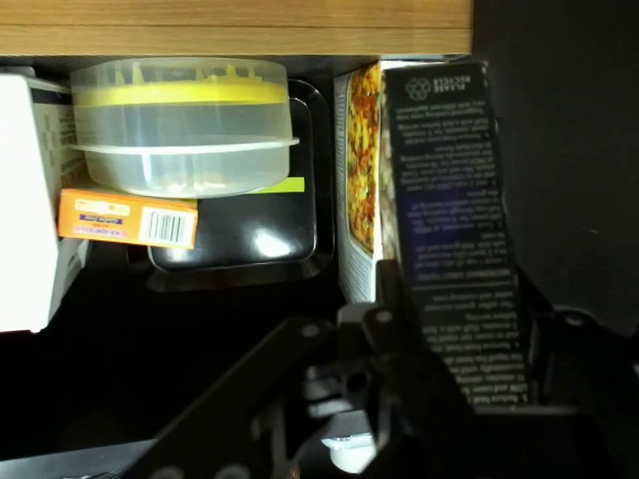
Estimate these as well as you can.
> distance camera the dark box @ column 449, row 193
140 mm
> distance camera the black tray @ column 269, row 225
653 mm
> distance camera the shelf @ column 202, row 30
352 mm
